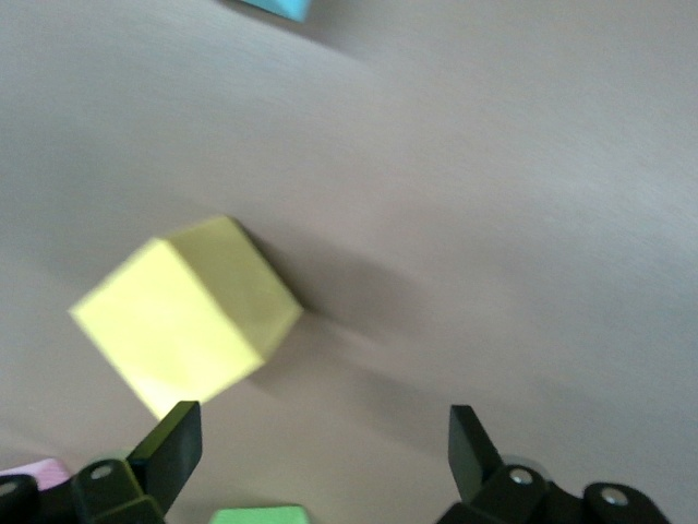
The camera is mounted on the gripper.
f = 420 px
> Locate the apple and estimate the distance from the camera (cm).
No apple in view.
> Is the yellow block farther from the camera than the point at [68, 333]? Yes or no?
No.
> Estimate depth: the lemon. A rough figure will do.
Not visible.
